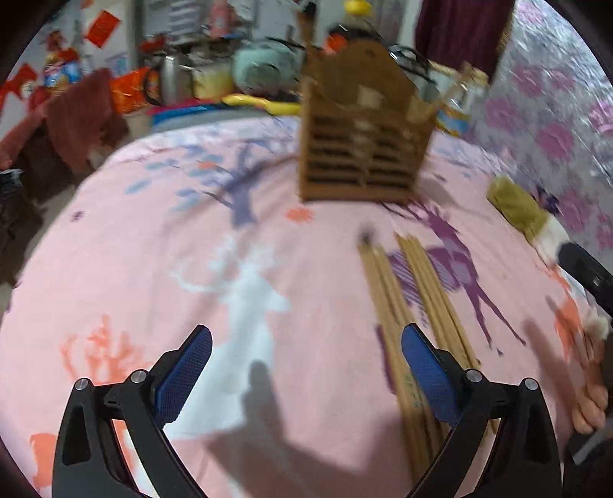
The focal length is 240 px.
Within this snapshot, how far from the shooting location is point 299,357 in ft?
0.485

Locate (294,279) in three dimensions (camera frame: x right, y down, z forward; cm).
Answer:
(-1.1, 1.5, 18.9)

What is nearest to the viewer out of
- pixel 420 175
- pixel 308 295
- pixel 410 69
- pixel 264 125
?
pixel 308 295

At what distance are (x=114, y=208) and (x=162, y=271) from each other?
0.162m

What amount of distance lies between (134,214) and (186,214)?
7.9 centimetres

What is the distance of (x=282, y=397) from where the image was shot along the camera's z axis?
0.423ft

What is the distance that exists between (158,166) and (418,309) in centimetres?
40.9

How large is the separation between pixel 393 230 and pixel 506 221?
10.67 inches

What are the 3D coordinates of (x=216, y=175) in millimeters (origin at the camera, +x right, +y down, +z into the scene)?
(-119, -112, 279)

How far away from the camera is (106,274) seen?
0.545 ft

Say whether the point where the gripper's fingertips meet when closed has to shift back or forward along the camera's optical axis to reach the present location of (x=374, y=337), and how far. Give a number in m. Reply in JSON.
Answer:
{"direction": "forward", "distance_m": 0.032}

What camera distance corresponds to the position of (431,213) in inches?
10.73

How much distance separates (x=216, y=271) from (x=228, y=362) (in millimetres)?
78

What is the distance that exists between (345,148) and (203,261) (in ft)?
0.575

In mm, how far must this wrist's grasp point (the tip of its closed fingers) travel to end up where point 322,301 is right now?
49

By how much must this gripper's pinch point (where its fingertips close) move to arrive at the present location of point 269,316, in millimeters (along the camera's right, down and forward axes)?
(-28, 6, 34)

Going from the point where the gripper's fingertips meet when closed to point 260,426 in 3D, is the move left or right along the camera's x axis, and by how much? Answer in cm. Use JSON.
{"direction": "left", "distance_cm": 2.8}

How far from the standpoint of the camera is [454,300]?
0.190 m

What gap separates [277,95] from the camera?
546 mm

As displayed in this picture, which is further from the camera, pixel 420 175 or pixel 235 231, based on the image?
pixel 420 175

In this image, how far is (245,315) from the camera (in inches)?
6.44

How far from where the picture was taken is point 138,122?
47.03 inches

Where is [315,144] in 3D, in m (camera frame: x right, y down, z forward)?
(0.008, -0.115, 0.213)

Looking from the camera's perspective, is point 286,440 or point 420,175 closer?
point 286,440

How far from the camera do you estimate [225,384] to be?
0.129 m

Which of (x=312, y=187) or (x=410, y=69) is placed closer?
(x=312, y=187)

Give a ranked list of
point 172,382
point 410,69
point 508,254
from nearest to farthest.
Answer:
point 172,382, point 508,254, point 410,69
